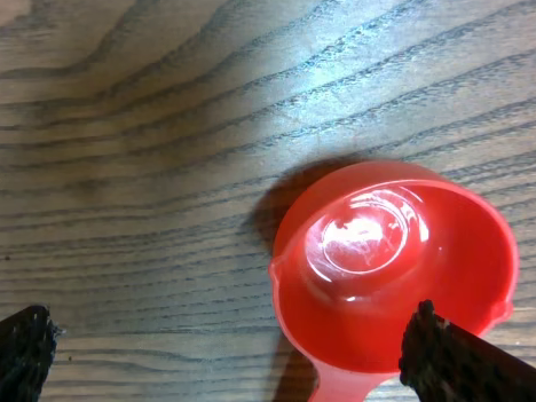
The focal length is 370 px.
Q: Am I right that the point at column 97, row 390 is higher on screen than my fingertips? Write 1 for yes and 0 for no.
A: 0
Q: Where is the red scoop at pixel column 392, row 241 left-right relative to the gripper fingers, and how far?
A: right by 0.055 m
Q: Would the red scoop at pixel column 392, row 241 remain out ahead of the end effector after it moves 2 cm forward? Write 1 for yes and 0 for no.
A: 1
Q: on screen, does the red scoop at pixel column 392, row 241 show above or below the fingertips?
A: above
